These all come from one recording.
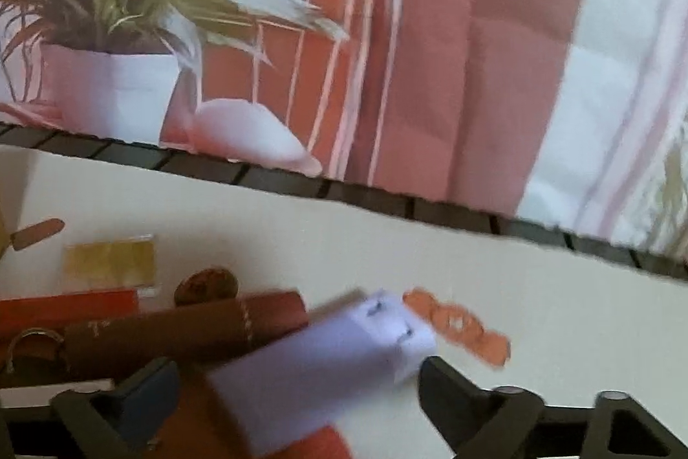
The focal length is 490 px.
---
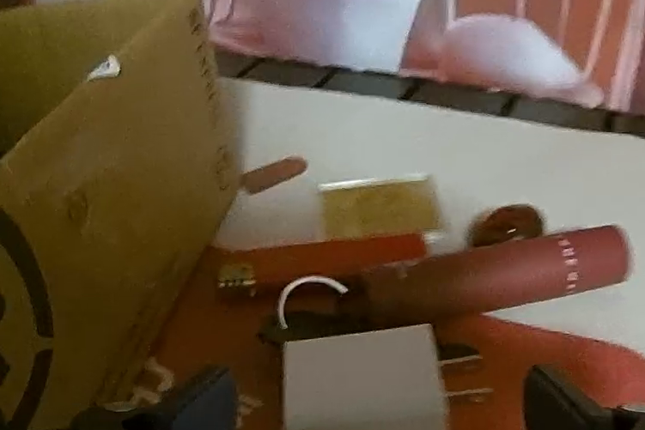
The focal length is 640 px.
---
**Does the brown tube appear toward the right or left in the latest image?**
right

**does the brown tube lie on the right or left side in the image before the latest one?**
left

